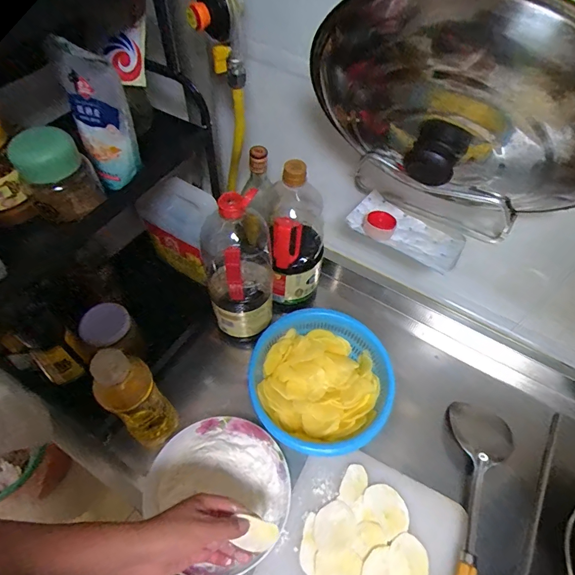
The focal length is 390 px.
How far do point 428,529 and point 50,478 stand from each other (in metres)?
1.052

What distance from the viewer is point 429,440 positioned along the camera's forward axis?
1.009 m

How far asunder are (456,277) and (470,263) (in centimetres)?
3.5

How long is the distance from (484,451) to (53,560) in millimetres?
569

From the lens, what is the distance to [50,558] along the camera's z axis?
1.186ft

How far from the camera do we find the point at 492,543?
56.9 centimetres

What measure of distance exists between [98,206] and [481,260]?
58.6 centimetres

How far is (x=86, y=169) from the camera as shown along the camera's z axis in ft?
1.354

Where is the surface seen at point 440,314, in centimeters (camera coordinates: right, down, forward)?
(28.3, 4.9, 73.0)

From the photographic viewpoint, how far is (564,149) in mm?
327

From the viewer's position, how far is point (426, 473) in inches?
39.21

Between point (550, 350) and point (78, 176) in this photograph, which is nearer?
point (78, 176)

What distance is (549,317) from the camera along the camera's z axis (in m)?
0.619

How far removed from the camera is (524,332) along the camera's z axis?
2.135ft

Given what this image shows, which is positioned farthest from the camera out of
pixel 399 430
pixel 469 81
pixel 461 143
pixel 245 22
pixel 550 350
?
pixel 399 430

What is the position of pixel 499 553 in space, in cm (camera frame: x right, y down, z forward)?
(30.0, 37.5, 55.7)

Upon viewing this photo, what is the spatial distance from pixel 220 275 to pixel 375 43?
1.310ft

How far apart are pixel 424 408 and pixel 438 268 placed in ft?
1.971

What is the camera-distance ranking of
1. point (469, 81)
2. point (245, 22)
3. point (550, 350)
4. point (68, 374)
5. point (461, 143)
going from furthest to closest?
point (550, 350) → point (68, 374) → point (245, 22) → point (461, 143) → point (469, 81)

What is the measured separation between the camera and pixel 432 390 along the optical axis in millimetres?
1014

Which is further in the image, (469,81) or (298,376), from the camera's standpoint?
(298,376)

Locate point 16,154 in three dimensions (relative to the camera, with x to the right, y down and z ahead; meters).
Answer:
(-0.274, -0.134, 0.396)

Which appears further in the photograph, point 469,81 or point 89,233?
point 89,233
